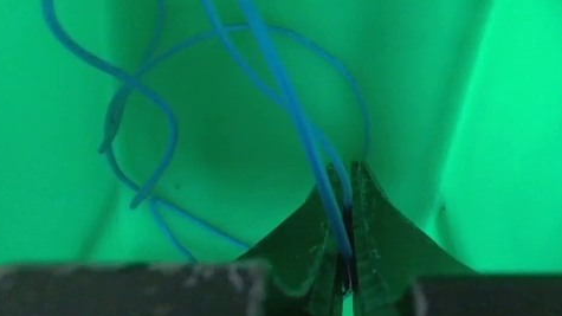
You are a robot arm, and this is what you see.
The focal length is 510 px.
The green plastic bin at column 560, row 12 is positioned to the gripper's right.
